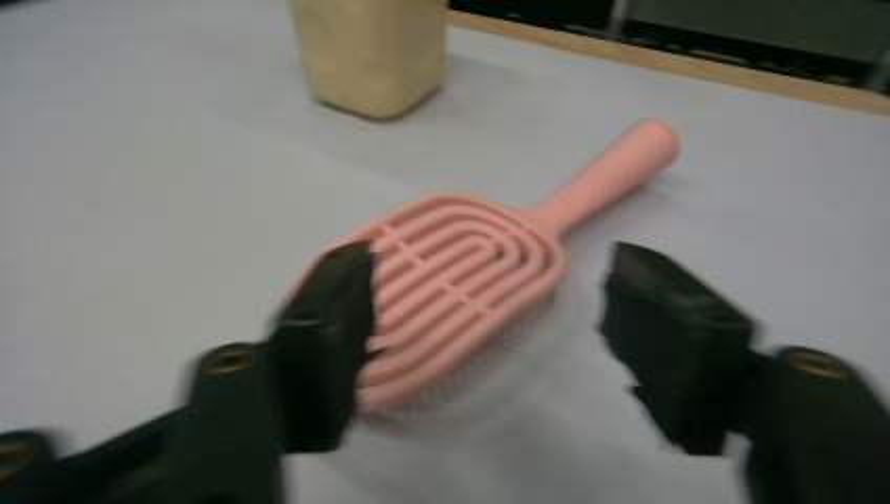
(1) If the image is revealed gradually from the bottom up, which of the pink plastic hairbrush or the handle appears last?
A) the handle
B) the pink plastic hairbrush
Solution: A
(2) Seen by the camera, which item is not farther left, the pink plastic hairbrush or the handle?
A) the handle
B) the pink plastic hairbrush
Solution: A
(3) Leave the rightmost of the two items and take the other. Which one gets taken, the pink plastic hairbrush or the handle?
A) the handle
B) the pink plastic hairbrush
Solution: B
